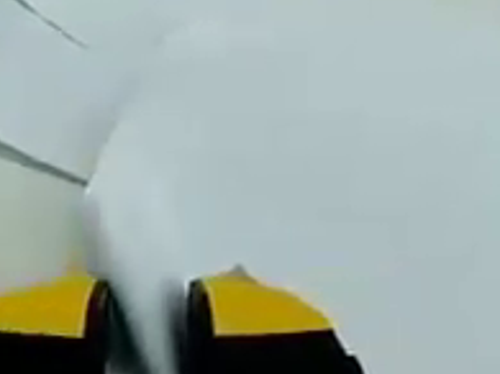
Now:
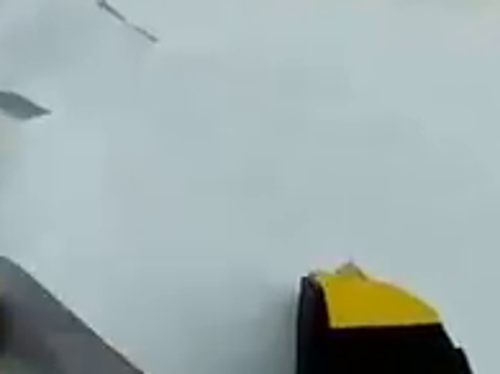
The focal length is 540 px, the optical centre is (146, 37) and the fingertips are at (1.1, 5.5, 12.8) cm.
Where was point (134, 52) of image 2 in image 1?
[48, 44]
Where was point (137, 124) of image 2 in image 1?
[48, 125]
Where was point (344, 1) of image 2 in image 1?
out of view
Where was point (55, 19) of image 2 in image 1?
out of view
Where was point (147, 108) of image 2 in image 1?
[59, 108]
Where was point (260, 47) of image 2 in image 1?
[180, 38]
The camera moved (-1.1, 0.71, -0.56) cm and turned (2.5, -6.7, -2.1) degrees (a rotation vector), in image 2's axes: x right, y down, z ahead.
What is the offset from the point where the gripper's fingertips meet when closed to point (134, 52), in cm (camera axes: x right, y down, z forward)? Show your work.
Match in image 1: (48, 44)
Lens distortion: small
With the camera's turn undone = (48, 44) rotated by (-2.5, 6.7, 2.1) degrees = (111, 65)
Shift in x = 111 - 134 = -23 px
Pixels from centre = 111 - 146 = -35 px
Depth = (focal length * move right - pixels from centre * move ahead) / shift = (540 * (-1.1) - (-35) * (-0.56)) / (-23) = (-594 - 19.6) / (-23) = -613.6 / (-23) = 26.7 cm
Right of the camera = (x - centre x) * depth / focal length = (134 - 146) * 26.7 / 540 = -0.6 cm
Down from the camera = (y - centre y) * depth / focal length = (52 - 37) * 26.7 / 540 = 0.7 cm
Offset = (right, down, depth) - fingertips = (-0.6, 0.7, 26.7) - (1.1, 5.5, 12.8) = (-1.7, -4.8, 13.9) cm
Between the fingers? no
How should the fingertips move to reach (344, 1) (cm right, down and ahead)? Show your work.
Match in image 1: out of view, so can't triangulate
Estimated depth ≈ 34.5 cm
Right of the camera ≈ 13.3 cm
Down from the camera ≈ -2.4 cm
Offset = (right, down, depth) - fingertips = (13.3, -2.4, 34.5) - (1.1, 5.5, 12.8) = (12.2, -7.9, 21.7) cm
Between the fingers? no
